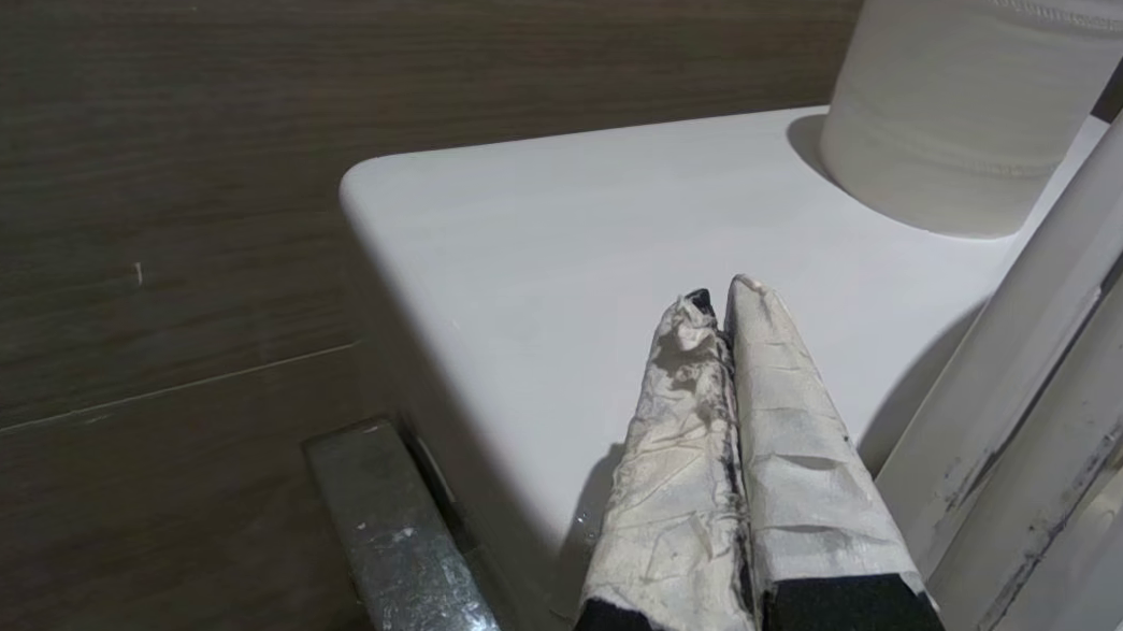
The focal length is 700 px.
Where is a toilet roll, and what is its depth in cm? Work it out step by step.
Pixel: (993, 33)
Edges: (857, 27), (1091, 105)
Size in pixels = √((1091 − 857)² + (105 − 27)²) = 247 px
Actual size ≈ 9.1 cm
Distance from the camera = focal length × actual size ÷ size in pixels = 700 × 9.1 ÷ 247 = 25.8 cm
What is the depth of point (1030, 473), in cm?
13.0
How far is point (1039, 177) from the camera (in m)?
0.276
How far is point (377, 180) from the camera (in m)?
0.230
